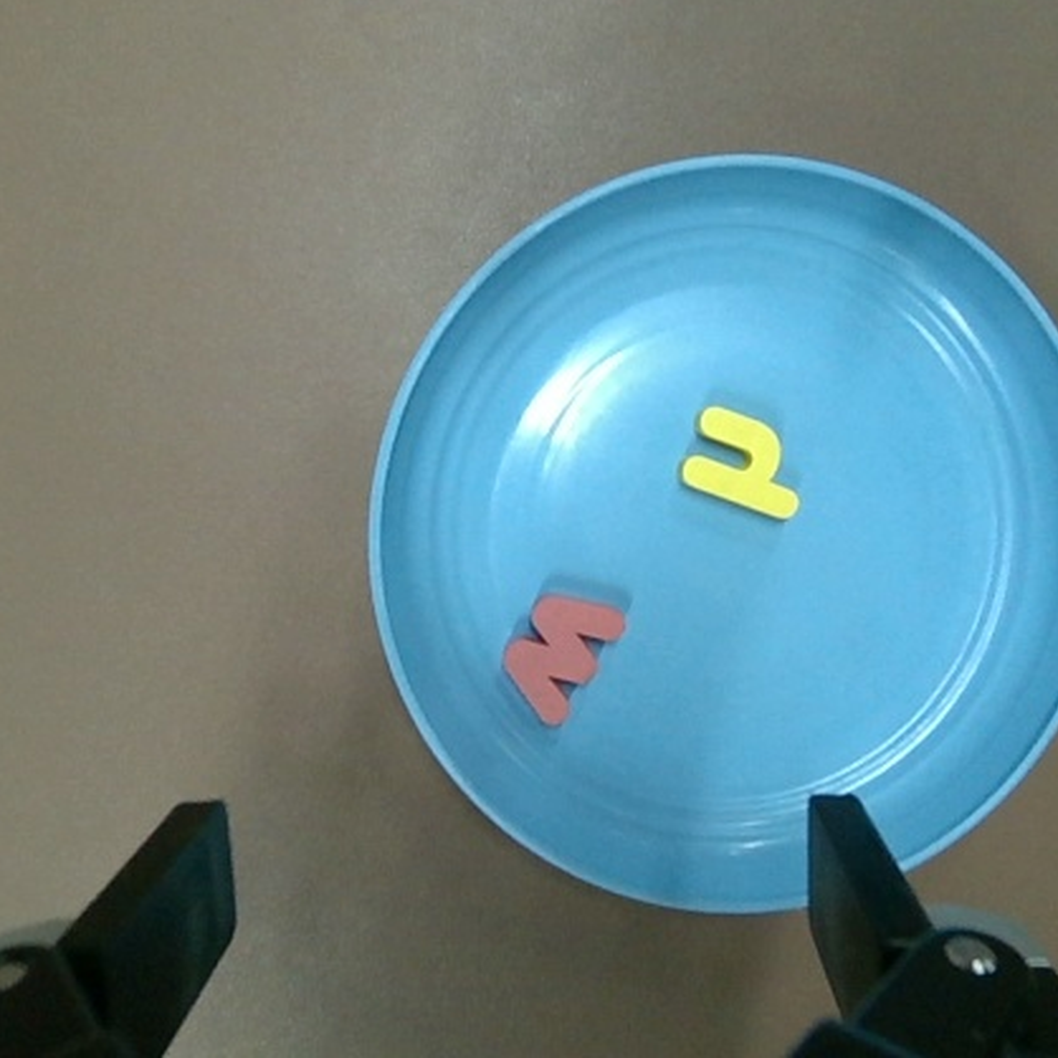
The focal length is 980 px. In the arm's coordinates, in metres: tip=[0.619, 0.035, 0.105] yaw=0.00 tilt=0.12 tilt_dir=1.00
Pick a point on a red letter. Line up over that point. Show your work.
Red letter: at (565, 651)
Where the gripper would land: (520, 670)
Error right in the image ≈ 0.012 m
Error up in the image ≈ 0.005 m
Image right, in the arm's axes = (cos(yaw), sin(yaw)) = (cos(0.00), sin(0.00)) = (1.000, 0.000)
Image up, in the arm's axes = (-sin(yaw), cos(yaw)) = (0.000, 1.000)
Move = error right × image right + error up × image up = 0.012 × (1.000, 0.000) + 0.005 × (0.000, 1.000) = (0.012, 0.005) m
Goal = tip + move = (0.619, 0.035) + (0.012, 0.005) = (0.631, 0.040) m
Distance to move = √(0.012² + 0.005²) = 0.013 m
Lined up to begin with (within 0.02 m)? 0.013 < 0.02, so yes
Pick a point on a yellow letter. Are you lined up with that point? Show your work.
Yellow letter: at (742, 489)
Where the gripper would land: (520, 670)
Error right in the image ≈ 0.061 m
Error up in the image ≈ 0.048 m
Image right, in the arm's axes = (cos(yaw), sin(yaw)) = (cos(0.00), sin(0.00)) = (1.000, 0.000)
Image up, in the arm's axes = (-sin(yaw), cos(yaw)) = (0.000, 1.000)
Move = error right × image right + error up × image up = 0.061 × (1.000, 0.000) + 0.048 × (0.000, 1.000) = (0.061, 0.048) m
Goal = tip + move = (0.619, 0.035) + (0.061, 0.048) = (0.680, 0.083) m
Distance to move = √(0.061² + 0.048²) = 0.078 m
Lined up (within 0.02 m)? 0.078 ≥ 0.02, so no
